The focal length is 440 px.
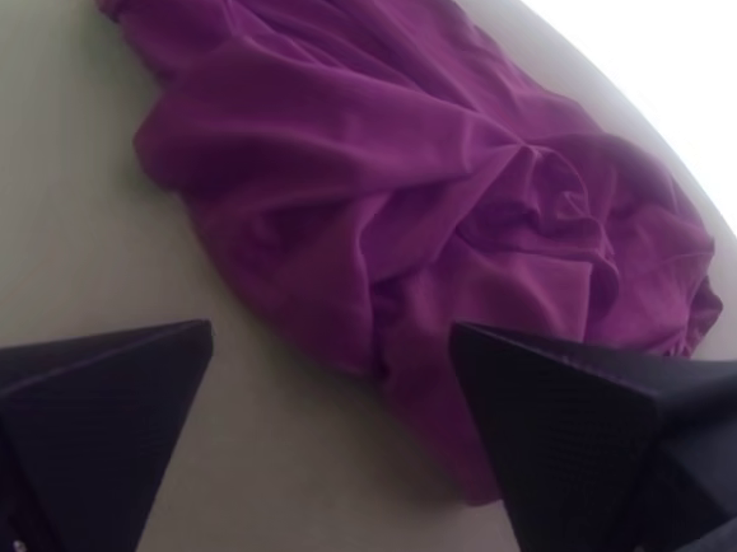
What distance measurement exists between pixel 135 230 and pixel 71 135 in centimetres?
6.6

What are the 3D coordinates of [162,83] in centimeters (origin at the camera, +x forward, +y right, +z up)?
(18.9, -10.5, 9.7)

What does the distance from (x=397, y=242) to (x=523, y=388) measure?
0.073m

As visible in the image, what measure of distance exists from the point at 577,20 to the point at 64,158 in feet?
1.593

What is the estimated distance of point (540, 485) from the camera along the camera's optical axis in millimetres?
74

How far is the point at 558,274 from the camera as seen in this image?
147 millimetres

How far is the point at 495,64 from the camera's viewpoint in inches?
10.29

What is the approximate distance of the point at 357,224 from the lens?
137 mm

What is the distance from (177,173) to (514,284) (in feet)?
0.430

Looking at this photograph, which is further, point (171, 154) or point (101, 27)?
point (101, 27)

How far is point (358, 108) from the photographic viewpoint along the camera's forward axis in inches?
5.49

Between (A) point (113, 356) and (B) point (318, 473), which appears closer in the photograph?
(A) point (113, 356)

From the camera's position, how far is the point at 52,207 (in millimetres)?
148

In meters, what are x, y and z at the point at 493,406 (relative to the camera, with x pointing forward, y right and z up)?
(0.094, 0.028, -0.030)

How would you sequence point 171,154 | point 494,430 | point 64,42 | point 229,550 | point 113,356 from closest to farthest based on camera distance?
point 113,356, point 494,430, point 229,550, point 171,154, point 64,42

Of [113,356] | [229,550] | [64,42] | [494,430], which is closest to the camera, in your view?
[113,356]

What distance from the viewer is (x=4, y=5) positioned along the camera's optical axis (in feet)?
0.595

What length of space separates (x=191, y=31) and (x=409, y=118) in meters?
0.104

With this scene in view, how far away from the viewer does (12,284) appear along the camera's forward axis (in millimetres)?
130

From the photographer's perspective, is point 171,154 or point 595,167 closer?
point 171,154

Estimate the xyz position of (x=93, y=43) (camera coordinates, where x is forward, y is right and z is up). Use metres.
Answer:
(0.191, -0.160, 0.131)

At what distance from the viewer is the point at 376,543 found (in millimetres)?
136

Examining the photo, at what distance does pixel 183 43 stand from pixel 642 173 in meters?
0.265
